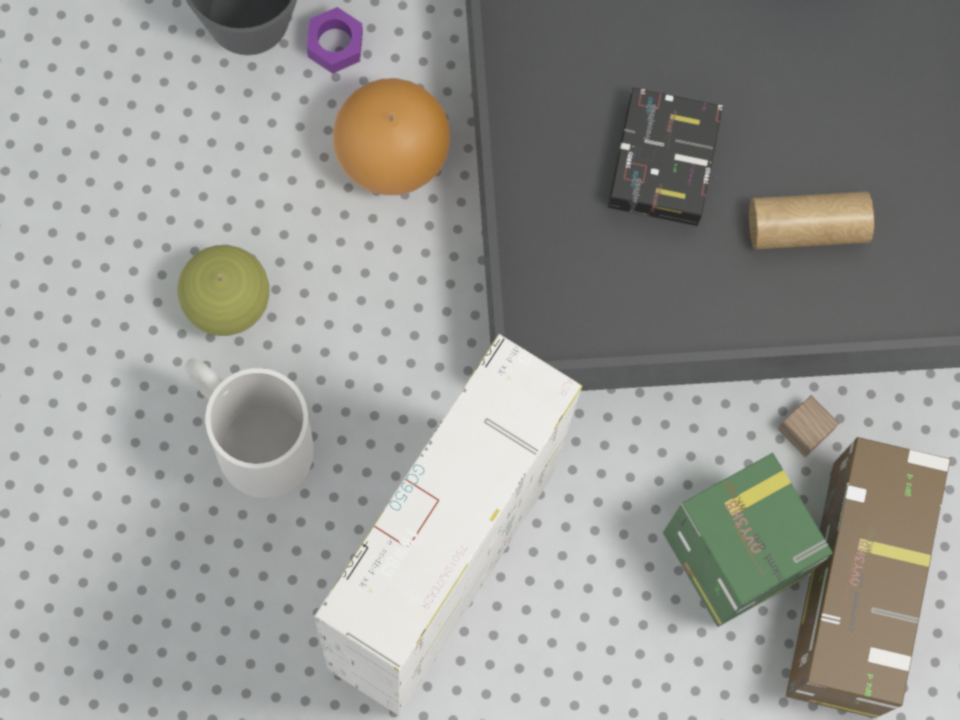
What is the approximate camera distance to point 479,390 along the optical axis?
147.6 cm

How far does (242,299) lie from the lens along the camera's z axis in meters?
1.733

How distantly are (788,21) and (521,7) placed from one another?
0.643 feet

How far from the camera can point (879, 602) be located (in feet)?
5.434

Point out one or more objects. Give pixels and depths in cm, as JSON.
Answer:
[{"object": "box", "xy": [447, 525], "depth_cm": 145.7}]

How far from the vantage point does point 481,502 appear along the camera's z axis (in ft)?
4.794

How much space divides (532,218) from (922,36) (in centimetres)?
32.0

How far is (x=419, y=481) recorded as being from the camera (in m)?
1.463

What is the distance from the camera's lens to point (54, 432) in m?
1.763

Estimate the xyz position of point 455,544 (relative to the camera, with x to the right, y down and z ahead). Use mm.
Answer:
(-14, 107, 1455)

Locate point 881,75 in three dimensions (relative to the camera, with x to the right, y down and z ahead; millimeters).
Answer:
(293, -208, 1838)

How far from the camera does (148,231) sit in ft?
5.897

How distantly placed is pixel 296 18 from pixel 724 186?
33.5 cm

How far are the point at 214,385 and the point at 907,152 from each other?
53.6 cm

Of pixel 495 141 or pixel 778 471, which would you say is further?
pixel 495 141

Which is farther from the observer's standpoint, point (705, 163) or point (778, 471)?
point (705, 163)

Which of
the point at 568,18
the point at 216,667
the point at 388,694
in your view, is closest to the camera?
the point at 388,694

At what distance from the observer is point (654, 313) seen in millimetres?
1792
